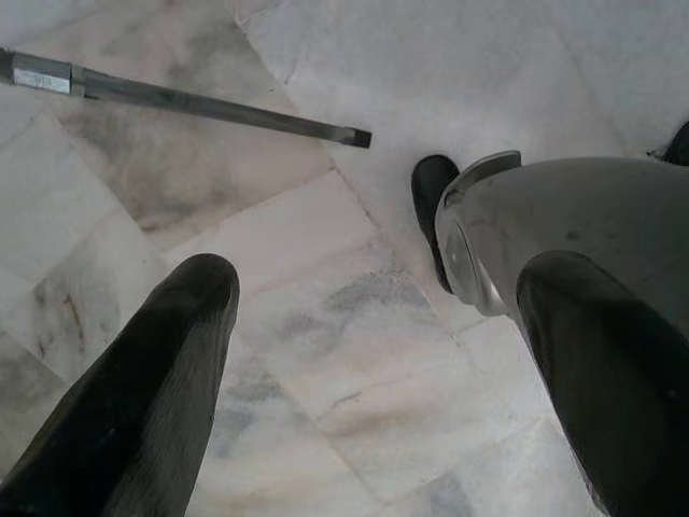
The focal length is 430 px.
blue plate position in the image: Not in view
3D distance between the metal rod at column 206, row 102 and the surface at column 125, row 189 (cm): 29.9
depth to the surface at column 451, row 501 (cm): 67.6
